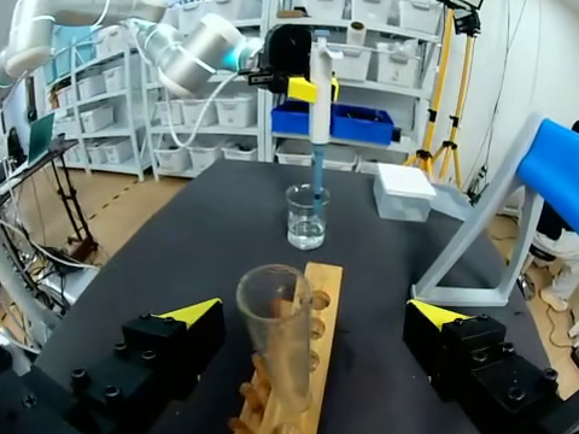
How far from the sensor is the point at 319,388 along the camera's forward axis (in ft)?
0.47

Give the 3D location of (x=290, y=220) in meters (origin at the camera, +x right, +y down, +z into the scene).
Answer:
(0.001, 0.004, 0.381)

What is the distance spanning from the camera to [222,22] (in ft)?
1.16

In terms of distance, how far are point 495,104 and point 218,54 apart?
2436 mm

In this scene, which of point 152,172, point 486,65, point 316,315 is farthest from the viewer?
point 152,172

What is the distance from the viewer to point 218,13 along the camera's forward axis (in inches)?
54.46

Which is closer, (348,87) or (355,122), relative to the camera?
(355,122)

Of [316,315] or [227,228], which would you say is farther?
[227,228]

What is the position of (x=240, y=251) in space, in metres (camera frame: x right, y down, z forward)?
(-0.076, 0.053, 0.387)

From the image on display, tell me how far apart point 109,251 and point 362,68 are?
2090 mm

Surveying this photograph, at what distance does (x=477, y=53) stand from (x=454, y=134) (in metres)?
0.92

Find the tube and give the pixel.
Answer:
(278, 336)

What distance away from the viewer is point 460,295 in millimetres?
282

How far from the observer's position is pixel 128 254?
0.37 metres

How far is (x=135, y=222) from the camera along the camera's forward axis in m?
1.74

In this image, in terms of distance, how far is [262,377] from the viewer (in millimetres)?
206

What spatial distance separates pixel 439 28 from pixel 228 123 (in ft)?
5.55

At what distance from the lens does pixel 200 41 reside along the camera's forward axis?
1.179 feet
